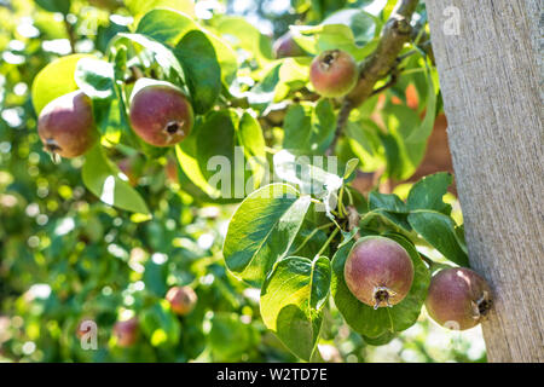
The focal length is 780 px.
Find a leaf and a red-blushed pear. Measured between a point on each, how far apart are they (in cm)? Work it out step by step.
Leaf: at (296, 301), depth ≈ 45.8 cm
Red-blushed pear: at (378, 271), depth ≈ 42.5 cm
Gap across the image ≈ 4.9 cm
Depth gap = 45.8 - 42.5 = 3.3 cm
Total distance = sqrt(gap across the image^2 + depth gap^2) = sqrt(4.9^2 + 3.3^2) = 5.9 cm
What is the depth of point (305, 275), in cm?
45.2
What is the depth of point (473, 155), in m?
0.47
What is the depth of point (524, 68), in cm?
45.0
